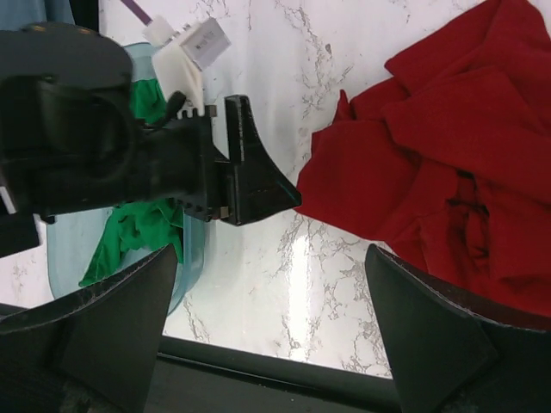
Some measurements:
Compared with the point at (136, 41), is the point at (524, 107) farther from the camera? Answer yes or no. no
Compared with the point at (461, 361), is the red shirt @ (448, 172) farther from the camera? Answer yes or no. yes
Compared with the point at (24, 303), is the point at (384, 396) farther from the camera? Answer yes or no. no
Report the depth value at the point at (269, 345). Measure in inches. 16.6
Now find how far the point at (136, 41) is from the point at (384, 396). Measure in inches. 24.2
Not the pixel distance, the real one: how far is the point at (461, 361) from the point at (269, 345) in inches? 14.9
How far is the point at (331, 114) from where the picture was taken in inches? 16.0
